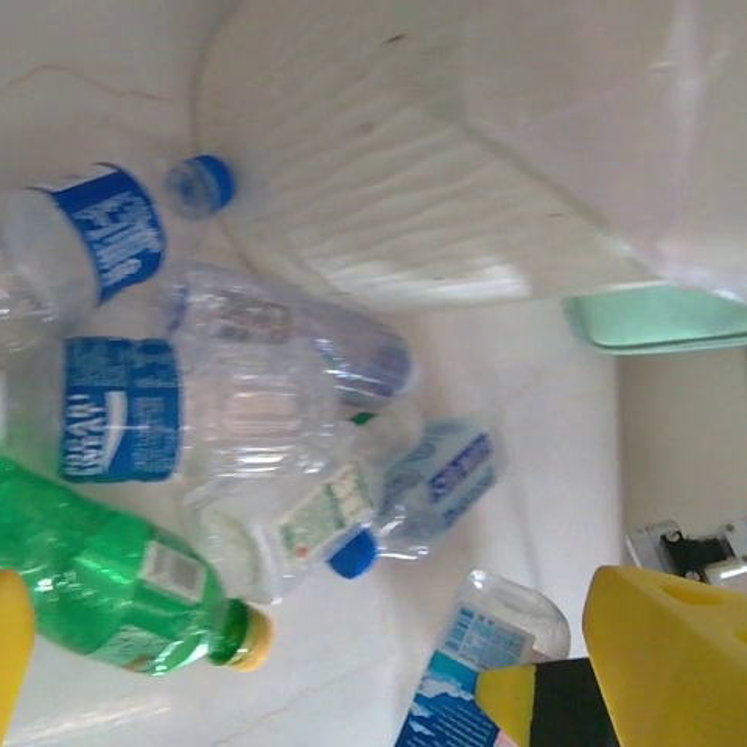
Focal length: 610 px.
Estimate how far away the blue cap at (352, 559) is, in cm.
36.1
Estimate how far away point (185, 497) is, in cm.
32.3
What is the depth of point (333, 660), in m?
0.390
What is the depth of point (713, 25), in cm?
15.3
